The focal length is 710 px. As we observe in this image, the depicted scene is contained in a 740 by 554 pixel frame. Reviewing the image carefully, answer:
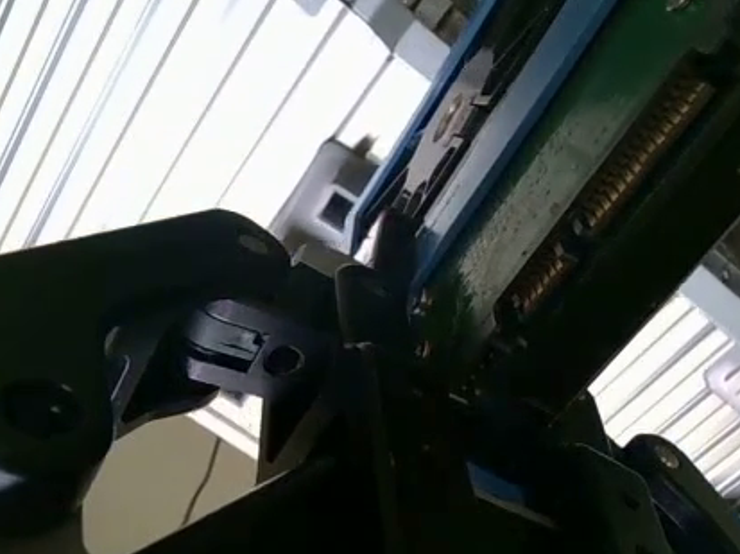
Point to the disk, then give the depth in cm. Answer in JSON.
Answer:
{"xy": [567, 153], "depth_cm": 10.5}

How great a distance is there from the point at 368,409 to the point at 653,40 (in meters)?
0.063

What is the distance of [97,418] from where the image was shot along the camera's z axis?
0.239 ft

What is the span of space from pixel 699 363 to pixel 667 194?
0.471 meters

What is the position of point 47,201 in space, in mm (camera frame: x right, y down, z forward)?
(-243, -56, 555)

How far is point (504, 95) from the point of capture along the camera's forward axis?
0.135 meters

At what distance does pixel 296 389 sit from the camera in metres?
0.113

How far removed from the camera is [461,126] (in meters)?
0.149

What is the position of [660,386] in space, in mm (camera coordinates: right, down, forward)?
(221, 83, 522)

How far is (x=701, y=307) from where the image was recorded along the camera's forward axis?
31.5 cm

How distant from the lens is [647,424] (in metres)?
0.538

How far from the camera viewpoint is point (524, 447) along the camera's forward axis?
11.0 cm

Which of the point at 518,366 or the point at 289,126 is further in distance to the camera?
the point at 289,126

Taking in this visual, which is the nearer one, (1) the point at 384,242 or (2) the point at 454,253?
(2) the point at 454,253

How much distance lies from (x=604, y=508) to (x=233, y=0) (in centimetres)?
44.2

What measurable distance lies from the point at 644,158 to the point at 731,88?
0.013m

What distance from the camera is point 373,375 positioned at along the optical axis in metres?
0.095
